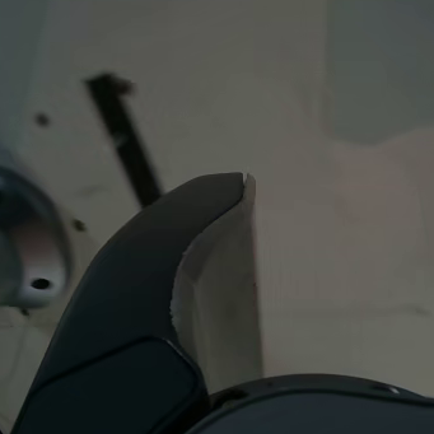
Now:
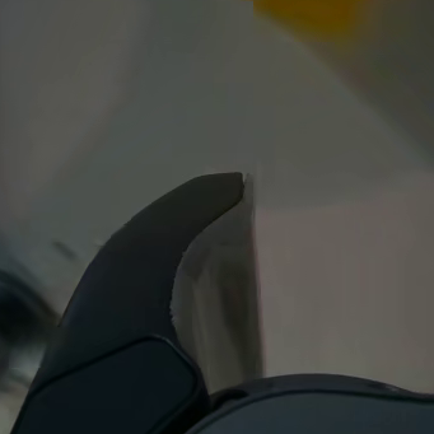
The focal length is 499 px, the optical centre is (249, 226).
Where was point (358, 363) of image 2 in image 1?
[386, 162]
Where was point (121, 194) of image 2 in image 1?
[76, 19]
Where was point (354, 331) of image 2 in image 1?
[370, 115]
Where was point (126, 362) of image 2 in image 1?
on the gripper
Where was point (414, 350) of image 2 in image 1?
out of view
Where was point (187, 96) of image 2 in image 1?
out of view
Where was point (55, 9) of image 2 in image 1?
out of view
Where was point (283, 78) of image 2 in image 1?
out of view
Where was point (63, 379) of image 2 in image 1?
on the gripper
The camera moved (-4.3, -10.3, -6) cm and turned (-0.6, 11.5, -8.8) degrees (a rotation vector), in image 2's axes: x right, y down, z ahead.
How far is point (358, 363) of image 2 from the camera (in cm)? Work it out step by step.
In image 1: (386, 162)
Lens distortion: small
Without the rotation = (386, 162) rotated by (0.6, -11.5, 8.8) degrees = (291, 172)
Shift in y = 172 - 363 = -191 px
Pixels from centre = 172 - 226 = -54 px
Depth = (focal length · move down - pixels from centre · move ahead) / shift = (499 · (-10.3) - (-54) · (-6)) / (-191) = (-5139.7 - 324) / (-191) = -5463.7 / (-191) = 28.6 cm
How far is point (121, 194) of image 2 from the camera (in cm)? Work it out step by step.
In image 1: (76, 19)
Lens distortion: small
Without the rotation = (76, 19) rotated by (0.6, -11.5, 8.8) degrees = (-8, -41)
Shift in y = -41 - 194 = -235 px
Pixels from centre = -41 - 226 = -267 px
Depth = (focal length · move down - pixels from centre · move ahead) / shift = (499 · (-10.3) - (-267) · (-6)) / (-235) = (-5139.7 - 1602) / (-235) = -6741.7 / (-235) = 28.7 cm
